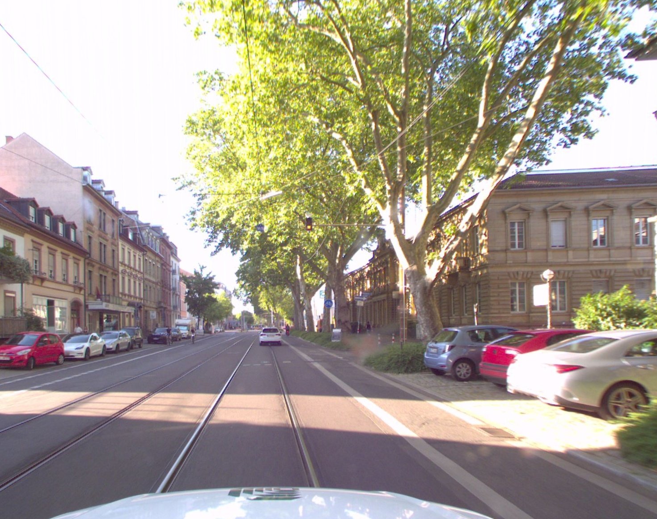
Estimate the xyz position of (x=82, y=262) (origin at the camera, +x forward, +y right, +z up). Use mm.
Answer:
(36518, -22215, -70)

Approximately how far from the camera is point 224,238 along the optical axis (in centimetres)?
3638

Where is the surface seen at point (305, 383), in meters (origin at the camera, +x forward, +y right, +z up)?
(10.87, -0.62, -3.15)

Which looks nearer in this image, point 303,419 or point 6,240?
point 303,419

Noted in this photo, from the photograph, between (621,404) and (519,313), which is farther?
(519,313)

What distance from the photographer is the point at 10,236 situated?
82.3ft

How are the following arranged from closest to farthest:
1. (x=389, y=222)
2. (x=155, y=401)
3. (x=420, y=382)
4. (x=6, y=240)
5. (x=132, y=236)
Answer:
(x=155, y=401)
(x=420, y=382)
(x=389, y=222)
(x=6, y=240)
(x=132, y=236)

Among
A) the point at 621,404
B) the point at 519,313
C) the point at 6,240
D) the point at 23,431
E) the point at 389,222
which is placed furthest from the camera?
the point at 519,313

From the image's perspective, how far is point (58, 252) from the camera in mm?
31690

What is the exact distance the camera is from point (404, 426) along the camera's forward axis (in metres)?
6.49

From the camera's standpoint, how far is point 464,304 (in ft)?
119

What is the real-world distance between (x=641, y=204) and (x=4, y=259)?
40186mm

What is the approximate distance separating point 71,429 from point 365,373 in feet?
31.5

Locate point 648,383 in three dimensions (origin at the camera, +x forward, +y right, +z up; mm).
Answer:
(7293, 4777, -1921)

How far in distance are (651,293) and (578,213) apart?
19.2 m

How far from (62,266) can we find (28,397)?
2801 cm

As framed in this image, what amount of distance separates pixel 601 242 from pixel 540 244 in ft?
33.2

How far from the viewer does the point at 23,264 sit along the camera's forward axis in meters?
23.3

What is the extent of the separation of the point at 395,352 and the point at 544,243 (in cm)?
2199

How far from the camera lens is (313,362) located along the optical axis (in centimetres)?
1723

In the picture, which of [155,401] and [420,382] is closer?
[155,401]

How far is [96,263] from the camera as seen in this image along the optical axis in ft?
131

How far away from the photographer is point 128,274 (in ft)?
165
